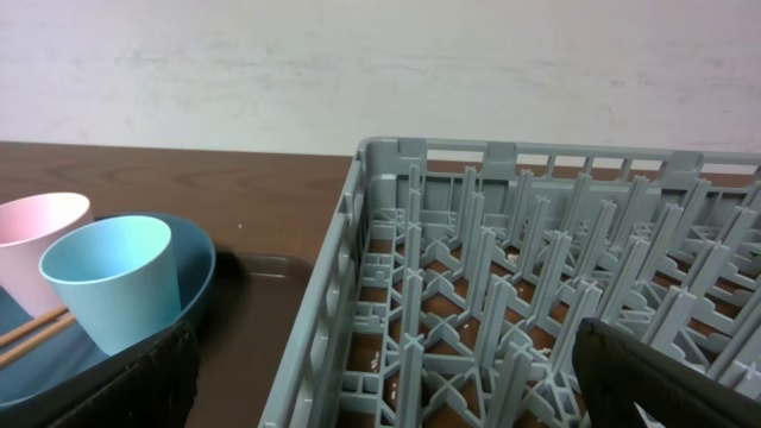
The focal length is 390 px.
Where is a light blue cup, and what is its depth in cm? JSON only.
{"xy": [107, 266], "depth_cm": 28.0}
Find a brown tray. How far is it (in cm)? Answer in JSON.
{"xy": [259, 281], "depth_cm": 36.1}
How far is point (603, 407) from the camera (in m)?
0.08
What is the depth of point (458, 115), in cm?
56.7
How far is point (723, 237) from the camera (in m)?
0.32
